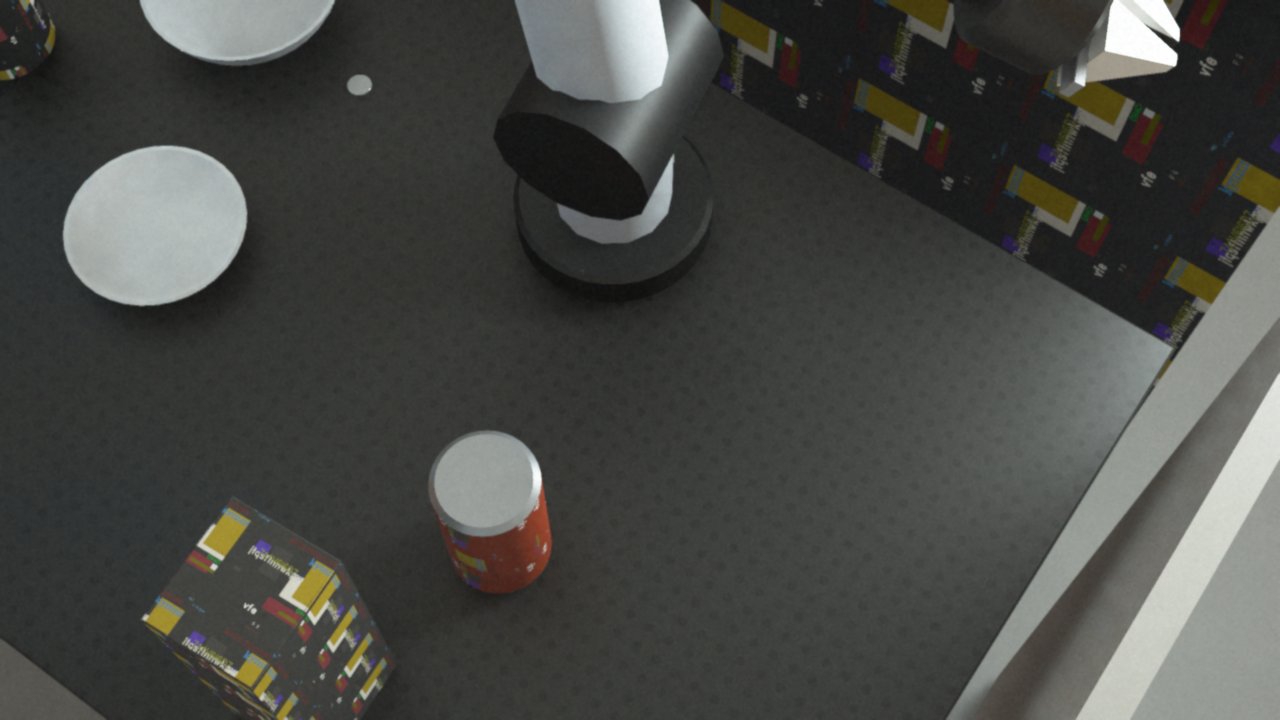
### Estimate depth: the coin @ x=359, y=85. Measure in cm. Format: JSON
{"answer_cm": 122.6}

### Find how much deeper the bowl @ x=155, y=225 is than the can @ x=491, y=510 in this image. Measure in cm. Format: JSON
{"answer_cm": 21.5}

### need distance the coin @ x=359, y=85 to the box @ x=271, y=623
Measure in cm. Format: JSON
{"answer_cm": 51.2}

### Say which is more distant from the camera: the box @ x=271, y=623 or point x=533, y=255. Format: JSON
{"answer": "point x=533, y=255"}

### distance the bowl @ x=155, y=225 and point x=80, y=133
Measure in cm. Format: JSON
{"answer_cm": 10.3}

